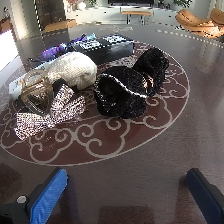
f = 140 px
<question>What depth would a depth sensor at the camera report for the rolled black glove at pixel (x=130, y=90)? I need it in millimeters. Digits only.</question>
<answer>122</answer>
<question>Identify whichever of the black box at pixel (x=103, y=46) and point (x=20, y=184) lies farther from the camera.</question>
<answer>black box at pixel (x=103, y=46)</answer>
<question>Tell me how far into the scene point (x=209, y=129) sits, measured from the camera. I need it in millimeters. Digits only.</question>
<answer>136</answer>
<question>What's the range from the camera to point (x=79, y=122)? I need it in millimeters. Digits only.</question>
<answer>157</answer>
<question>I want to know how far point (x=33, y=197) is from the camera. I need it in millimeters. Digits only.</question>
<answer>65</answer>
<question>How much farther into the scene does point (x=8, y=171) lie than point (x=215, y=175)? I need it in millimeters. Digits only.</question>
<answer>20</answer>
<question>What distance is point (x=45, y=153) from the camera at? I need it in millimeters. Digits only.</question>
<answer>134</answer>
